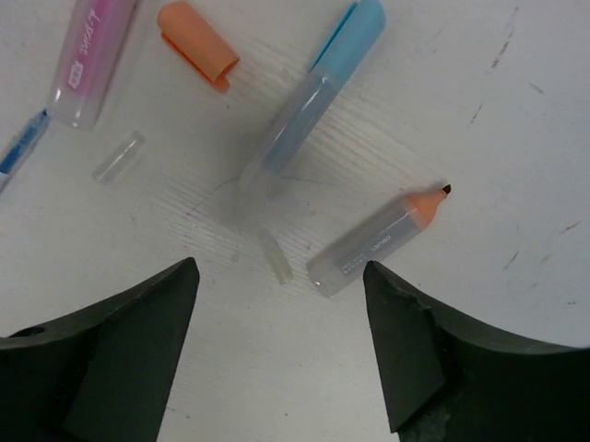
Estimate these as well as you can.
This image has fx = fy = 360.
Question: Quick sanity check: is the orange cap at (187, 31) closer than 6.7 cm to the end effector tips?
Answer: no

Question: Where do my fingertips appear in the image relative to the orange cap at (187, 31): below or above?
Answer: below

